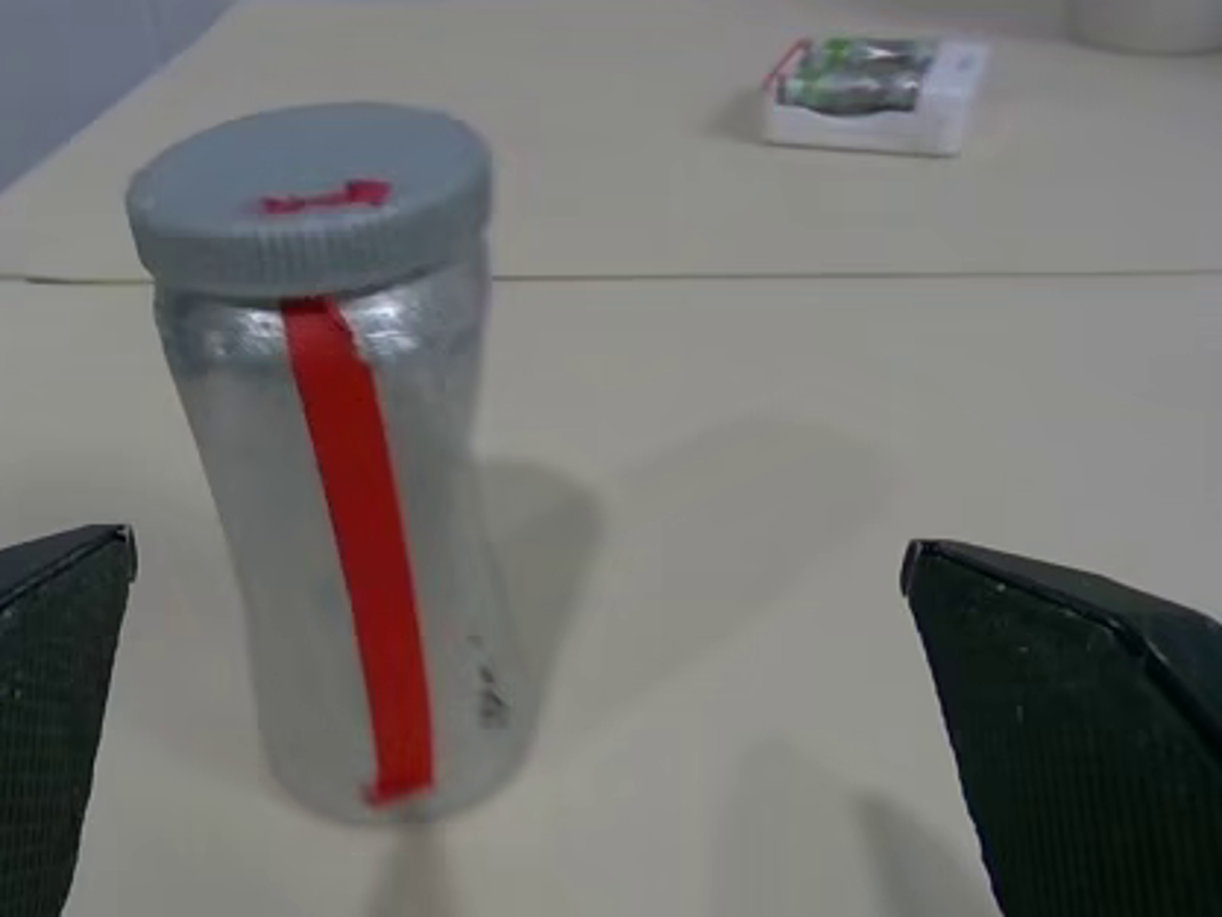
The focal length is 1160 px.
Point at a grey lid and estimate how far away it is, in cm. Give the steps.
Location: (317, 200)
Endpoints: (128, 221), (489, 179)
Apparent span = √((489 − 128)² + (221 − 179)²) = 363 px
Real span ≈ 4.7 cm
Depth = focal length × real span / apparent span = 1160 × 4.7 / 363 = 15.0 cm
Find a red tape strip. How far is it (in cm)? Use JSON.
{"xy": [332, 376], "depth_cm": 14.9}
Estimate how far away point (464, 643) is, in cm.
18.5
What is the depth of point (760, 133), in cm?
46.5
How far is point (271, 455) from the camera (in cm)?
15.6
